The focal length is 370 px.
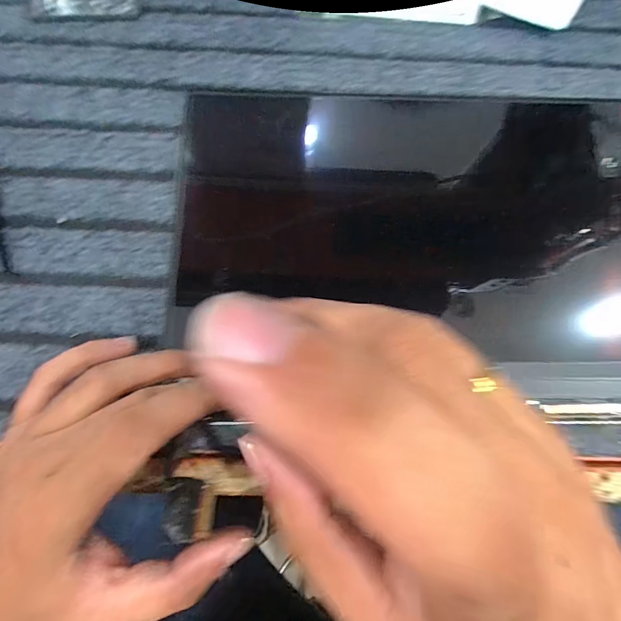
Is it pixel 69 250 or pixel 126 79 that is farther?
pixel 126 79

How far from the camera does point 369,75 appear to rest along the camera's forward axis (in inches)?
10.22

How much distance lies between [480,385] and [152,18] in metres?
0.328

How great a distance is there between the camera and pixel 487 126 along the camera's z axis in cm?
66.2

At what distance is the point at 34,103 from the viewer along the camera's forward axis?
0.778 feet

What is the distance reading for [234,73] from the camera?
254 millimetres

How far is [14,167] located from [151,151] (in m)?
0.085

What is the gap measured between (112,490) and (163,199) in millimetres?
166

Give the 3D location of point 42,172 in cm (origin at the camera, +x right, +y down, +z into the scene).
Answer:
(-17.1, -8.9, 22.9)

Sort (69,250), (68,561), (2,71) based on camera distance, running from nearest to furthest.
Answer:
(68,561) < (69,250) < (2,71)

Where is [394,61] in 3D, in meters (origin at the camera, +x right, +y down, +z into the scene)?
(0.061, -0.181, 0.265)

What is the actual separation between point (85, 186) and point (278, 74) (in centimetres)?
15.2

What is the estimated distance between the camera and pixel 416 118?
2.190 feet

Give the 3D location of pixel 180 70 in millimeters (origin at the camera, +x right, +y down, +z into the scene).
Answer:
(-92, -170, 253)

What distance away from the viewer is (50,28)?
0.822 feet

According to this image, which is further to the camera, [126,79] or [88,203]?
[126,79]

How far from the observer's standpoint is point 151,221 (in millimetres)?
228

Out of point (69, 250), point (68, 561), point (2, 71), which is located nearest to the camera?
point (68, 561)

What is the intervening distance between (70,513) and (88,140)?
220 millimetres

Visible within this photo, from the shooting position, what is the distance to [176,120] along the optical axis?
0.243m

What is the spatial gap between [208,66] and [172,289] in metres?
0.167

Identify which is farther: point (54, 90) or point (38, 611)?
point (54, 90)

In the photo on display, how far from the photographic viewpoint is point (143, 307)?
21.2 centimetres
